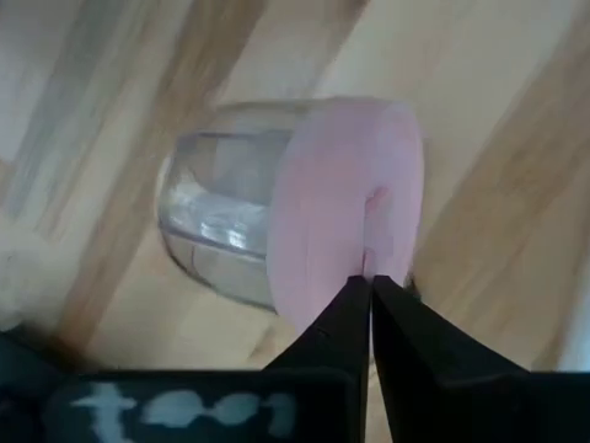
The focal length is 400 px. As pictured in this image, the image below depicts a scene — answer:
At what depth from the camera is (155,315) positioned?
0.826 feet

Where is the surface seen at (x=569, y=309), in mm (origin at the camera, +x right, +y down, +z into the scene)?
(150, 48, 201)

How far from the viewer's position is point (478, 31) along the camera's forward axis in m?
0.187

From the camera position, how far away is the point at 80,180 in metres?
0.244

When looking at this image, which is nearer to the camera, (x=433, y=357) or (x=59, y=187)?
(x=433, y=357)

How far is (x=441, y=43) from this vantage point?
19.2 cm

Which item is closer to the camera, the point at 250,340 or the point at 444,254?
the point at 444,254

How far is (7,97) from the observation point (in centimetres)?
24.3

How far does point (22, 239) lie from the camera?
0.851ft

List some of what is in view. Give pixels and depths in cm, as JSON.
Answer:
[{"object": "pink lid", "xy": [341, 203], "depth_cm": 11.6}]

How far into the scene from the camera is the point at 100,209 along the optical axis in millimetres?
245

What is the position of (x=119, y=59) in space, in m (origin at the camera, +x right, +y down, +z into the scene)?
(-0.094, -0.087, 0.226)

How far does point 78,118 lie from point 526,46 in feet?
0.794

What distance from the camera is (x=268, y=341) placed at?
0.240m

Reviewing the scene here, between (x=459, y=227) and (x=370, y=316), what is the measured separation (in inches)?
5.49

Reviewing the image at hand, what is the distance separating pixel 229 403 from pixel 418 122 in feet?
0.627

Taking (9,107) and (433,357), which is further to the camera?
(9,107)

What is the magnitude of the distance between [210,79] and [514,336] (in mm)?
218
